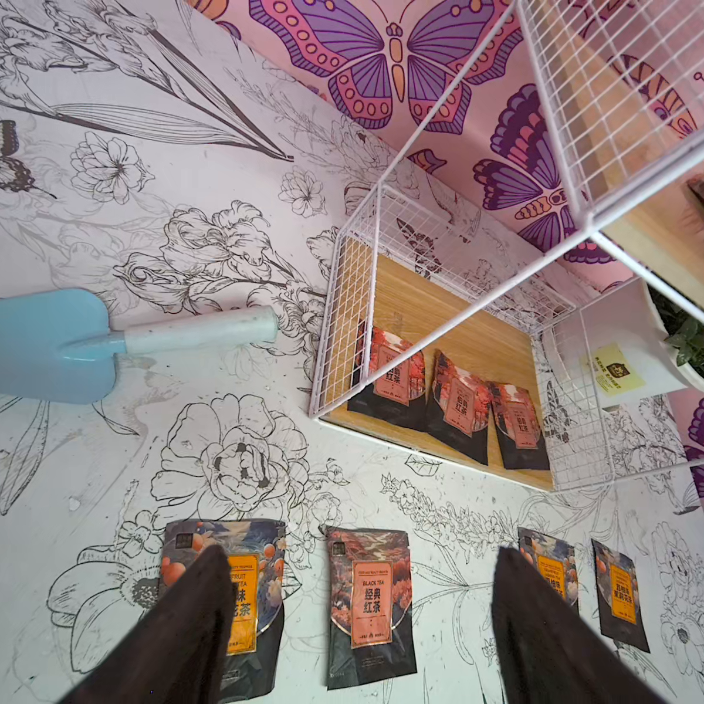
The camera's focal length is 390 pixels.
### How far are the fingers' ends from the blue plastic trowel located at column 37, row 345 in cm? No need to be exact. Spell it out.
Twenty-five centimetres.

